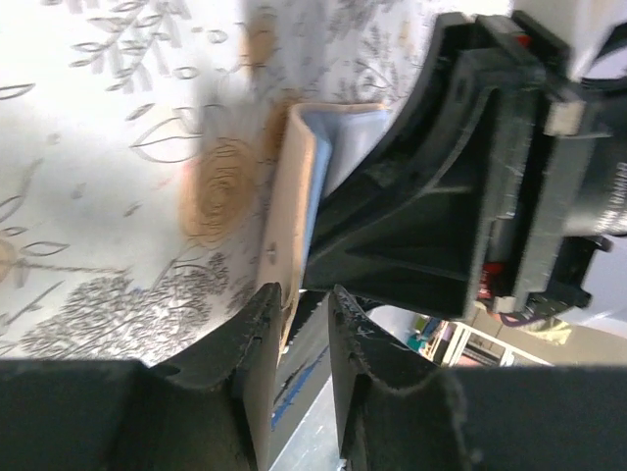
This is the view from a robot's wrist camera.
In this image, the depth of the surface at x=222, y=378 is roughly 6.8 cm.
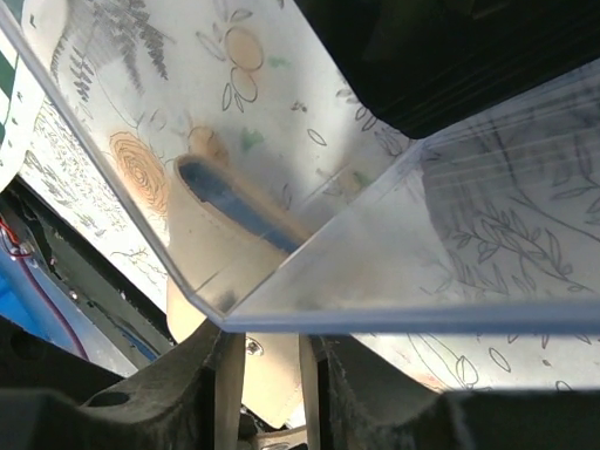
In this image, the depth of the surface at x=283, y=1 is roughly 11.1 cm.
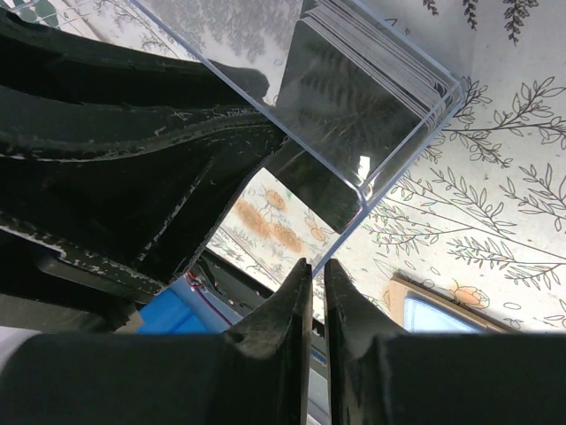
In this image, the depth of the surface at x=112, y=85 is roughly 11.7 cm.
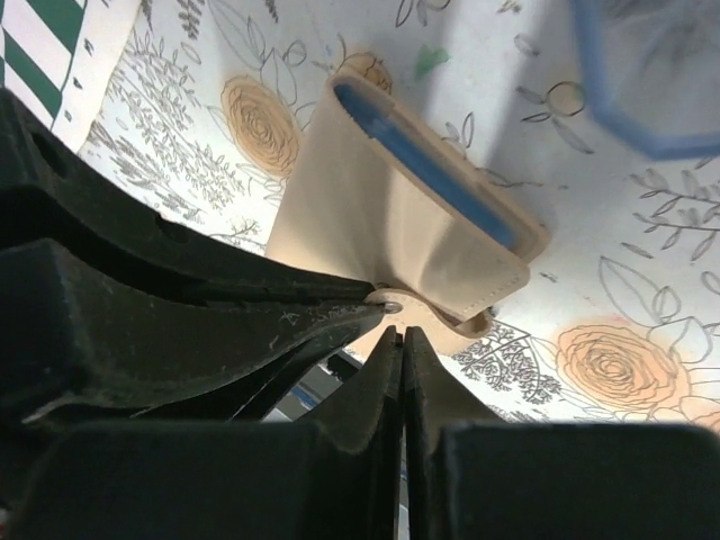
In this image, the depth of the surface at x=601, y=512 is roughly 2.8 cm.
